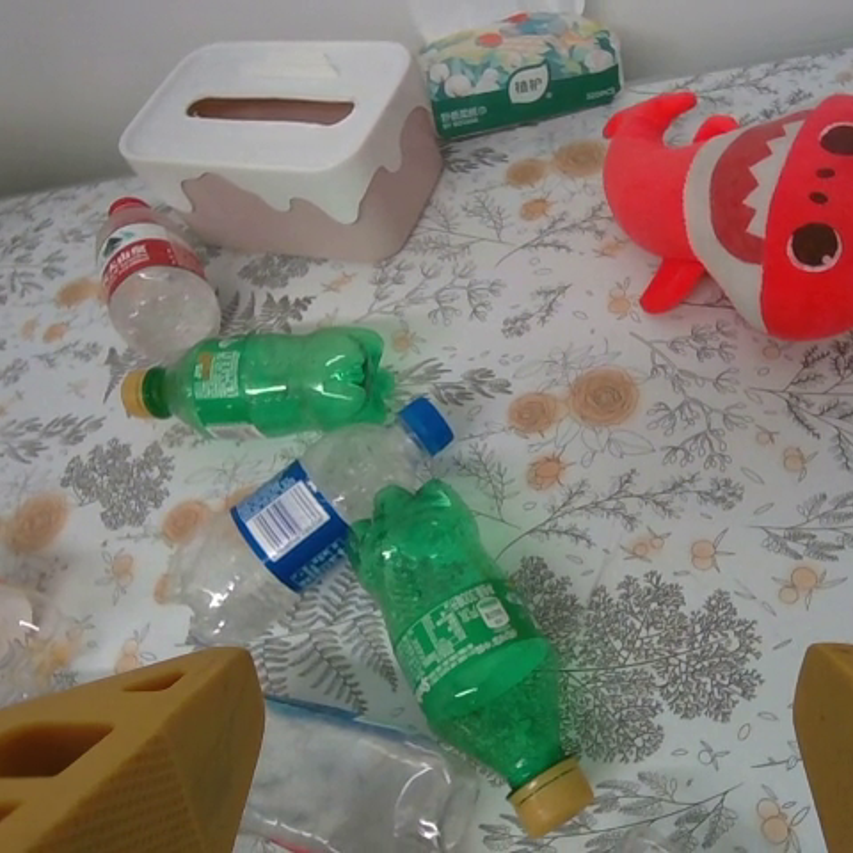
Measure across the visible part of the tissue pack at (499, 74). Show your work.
Physical size ≈ 13.7 cm
Edges: (428, 92), (616, 47)
Size in the image = √((616 − 428)² + (92 − 47)²) = 193 px
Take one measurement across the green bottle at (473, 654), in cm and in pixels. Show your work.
Physical size ≈ 5.7 cm
Edges: (413, 688), (534, 622)
Size in the image = √((534 − 413)² + (688 − 622)²) = 138 px
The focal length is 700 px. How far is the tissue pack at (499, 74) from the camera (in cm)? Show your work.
Depth = focal length × physical size / size in the image = 700 × 13.7 / 193 = 49.7 cm
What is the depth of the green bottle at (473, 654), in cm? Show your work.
Depth = focal length × physical size / size in the image = 700 × 5.7 / 138 = 28.9 cm
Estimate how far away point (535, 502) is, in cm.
37.5
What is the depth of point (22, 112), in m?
0.605
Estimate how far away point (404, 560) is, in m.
0.313
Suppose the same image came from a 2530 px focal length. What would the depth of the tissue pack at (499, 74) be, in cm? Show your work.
Depth = focal length × physical size / size in the image = 2530 × 13.7 / 193 = 179.6 cm
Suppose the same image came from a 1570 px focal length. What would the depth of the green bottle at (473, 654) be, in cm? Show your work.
Depth = focal length × physical size / size in the image = 1570 × 5.7 / 138 = 64.8 cm
